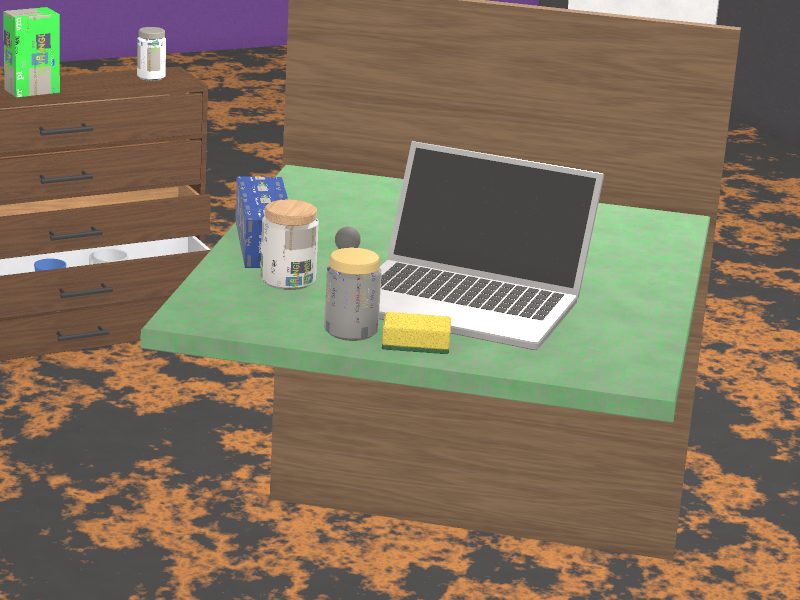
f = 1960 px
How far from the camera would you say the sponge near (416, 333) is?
2.66 meters

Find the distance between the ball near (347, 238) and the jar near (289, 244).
0.18 meters

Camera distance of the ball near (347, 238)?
2.99 meters

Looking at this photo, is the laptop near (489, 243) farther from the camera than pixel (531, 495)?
no

